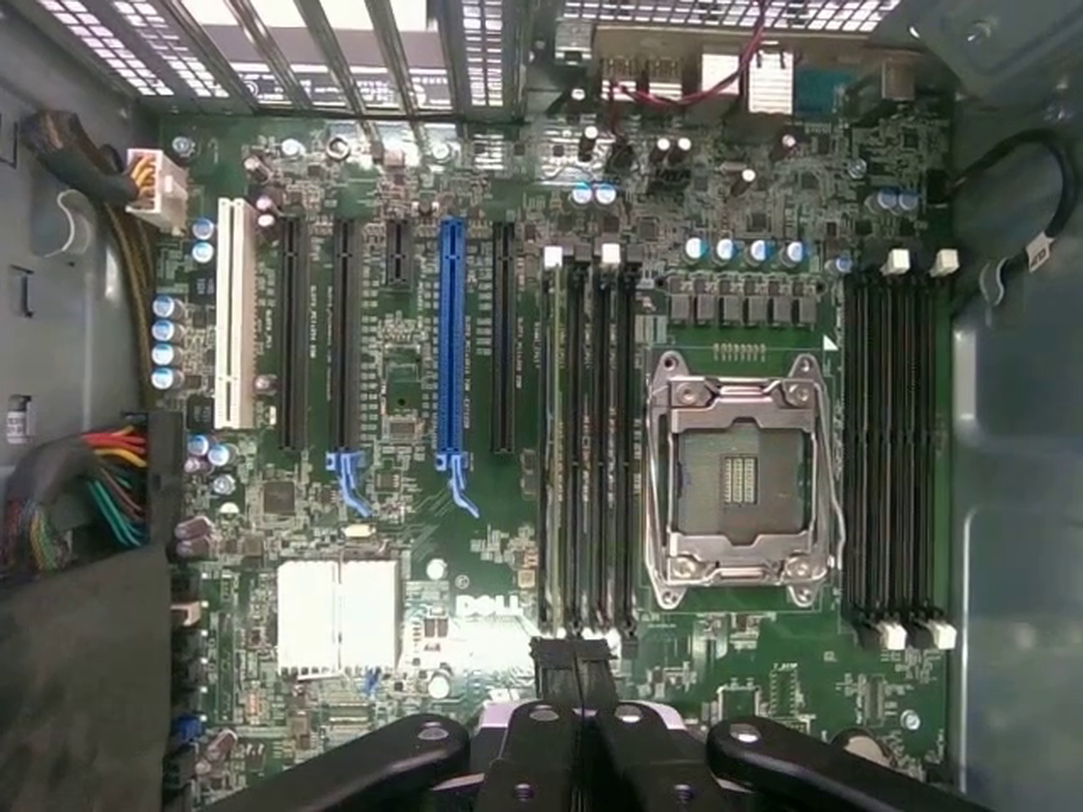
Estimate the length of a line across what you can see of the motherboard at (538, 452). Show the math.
Actual size ≈ 30.3 cm
Edges: (187, 462), (946, 441)
Size in pixels = √((946 - 187)² + (462 - 441)²) = 759 px
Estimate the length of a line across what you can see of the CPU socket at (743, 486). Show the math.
Actual size ≈ 8.2 cm
Edges: (743, 379), (743, 584)
Size in pixels = 584 - 379 = 205 px
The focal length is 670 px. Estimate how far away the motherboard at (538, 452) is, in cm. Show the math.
Depth = focal length · actual size / size in pixels = 670 · 30.3 / 759 = 26.7 cm
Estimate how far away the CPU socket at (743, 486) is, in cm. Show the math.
Depth = focal length · actual size / size in pixels = 670 · 8.2 / 205 = 26.8 cm
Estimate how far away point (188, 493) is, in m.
0.259
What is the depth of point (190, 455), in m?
0.255
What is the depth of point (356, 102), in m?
0.253
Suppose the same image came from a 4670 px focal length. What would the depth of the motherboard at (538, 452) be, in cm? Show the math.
Depth = focal length · actual size / size in pixels = 4670 · 30.3 / 759 = 186.4 cm
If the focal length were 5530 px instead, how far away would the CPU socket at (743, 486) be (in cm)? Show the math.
Depth = focal length · actual size / size in pixels = 5530 · 8.2 / 205 = 221.2 cm
